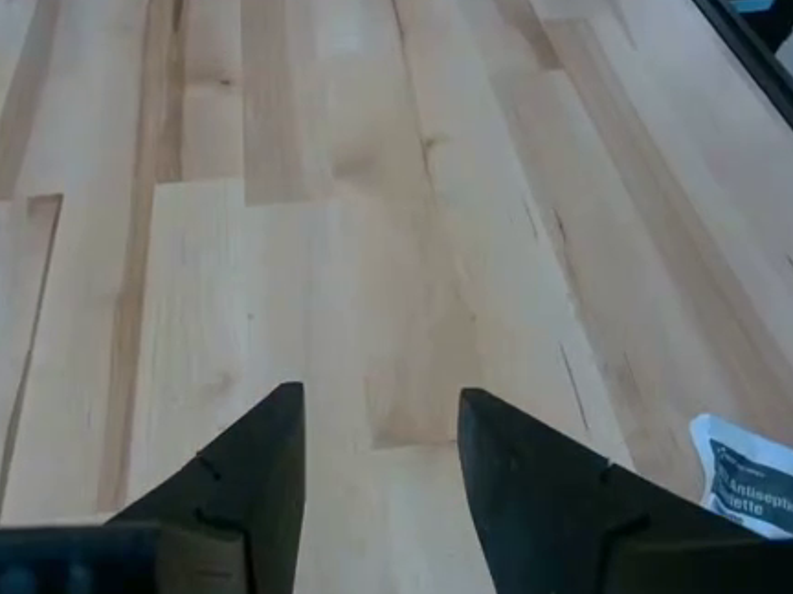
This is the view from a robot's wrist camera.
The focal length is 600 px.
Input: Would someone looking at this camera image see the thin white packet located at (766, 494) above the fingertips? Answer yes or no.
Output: no
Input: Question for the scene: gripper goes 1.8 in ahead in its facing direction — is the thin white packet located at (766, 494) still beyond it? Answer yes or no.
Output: yes
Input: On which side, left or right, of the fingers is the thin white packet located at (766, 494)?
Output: right
